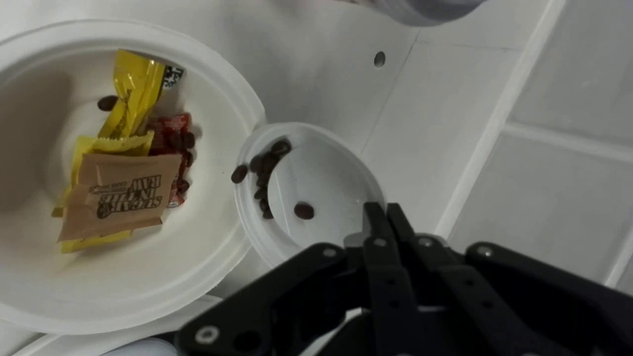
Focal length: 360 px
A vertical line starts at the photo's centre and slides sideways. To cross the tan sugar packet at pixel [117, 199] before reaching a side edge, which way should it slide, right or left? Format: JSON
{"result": "left"}
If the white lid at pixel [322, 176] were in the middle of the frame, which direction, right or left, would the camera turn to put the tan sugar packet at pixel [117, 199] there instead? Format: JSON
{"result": "left"}
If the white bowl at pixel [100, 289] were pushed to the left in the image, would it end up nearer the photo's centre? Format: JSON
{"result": "no"}
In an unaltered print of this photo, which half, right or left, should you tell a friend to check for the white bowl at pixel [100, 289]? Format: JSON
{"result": "left"}
